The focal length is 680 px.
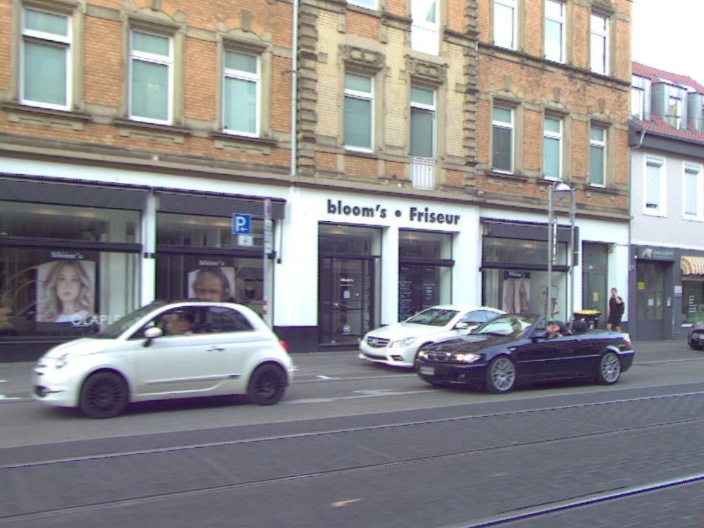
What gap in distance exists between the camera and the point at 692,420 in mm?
7835

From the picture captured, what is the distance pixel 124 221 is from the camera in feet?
57.0

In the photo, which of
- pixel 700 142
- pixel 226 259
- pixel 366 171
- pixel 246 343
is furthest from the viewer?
pixel 700 142

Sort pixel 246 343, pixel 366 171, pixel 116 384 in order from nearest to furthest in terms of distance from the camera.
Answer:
pixel 116 384 → pixel 246 343 → pixel 366 171

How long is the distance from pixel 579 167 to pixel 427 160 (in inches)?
264

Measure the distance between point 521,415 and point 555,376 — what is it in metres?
5.17

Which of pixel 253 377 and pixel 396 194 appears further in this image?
pixel 396 194

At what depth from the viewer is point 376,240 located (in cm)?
1953

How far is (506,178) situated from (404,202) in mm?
4313

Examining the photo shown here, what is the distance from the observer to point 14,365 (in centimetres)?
1301

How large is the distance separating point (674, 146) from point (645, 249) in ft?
13.6

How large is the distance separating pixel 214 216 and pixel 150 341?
28.7 feet

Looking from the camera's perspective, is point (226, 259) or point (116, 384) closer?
point (116, 384)

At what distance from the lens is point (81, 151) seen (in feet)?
48.3

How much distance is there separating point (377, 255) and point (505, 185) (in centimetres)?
531

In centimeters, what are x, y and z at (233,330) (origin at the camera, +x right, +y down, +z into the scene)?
(-167, 90, 956)

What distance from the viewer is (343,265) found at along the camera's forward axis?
83.8 ft

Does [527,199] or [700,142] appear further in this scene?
[700,142]

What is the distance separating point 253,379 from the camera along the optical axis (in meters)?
9.75

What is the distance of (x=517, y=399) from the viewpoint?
30.7 ft

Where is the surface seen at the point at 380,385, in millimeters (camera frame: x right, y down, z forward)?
(478, 2004, 11570)

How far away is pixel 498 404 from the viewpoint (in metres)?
8.88

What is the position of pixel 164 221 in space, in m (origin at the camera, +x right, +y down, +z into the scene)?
(-4.79, -1.05, 17.33)
